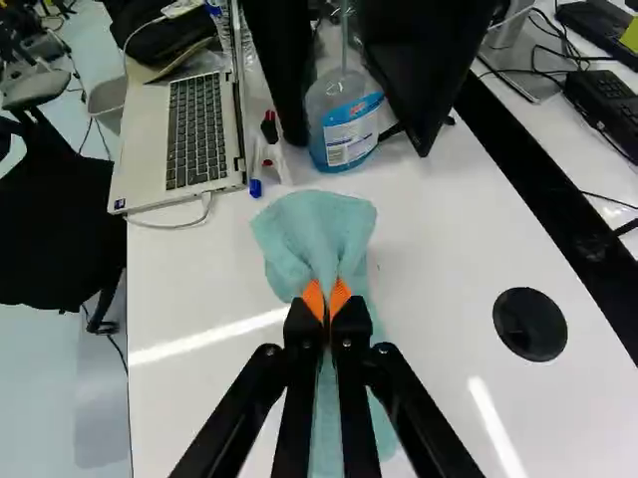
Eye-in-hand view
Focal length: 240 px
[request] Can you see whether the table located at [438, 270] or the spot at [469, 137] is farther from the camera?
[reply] The spot at [469, 137]
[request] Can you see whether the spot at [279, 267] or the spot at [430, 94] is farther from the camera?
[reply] The spot at [430, 94]
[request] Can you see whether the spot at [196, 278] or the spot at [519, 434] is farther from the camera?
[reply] The spot at [196, 278]
